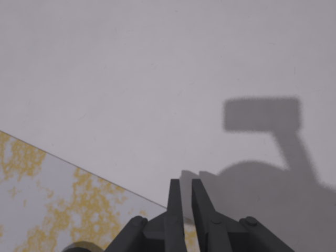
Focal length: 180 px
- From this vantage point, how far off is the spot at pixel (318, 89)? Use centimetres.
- 14 centimetres
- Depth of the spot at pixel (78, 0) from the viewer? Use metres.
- 0.21 metres
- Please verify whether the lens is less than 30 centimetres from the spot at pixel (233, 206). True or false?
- True
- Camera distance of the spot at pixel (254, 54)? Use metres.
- 0.15 metres
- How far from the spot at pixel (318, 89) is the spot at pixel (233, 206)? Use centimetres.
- 11 centimetres
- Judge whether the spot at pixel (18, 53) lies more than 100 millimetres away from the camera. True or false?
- True
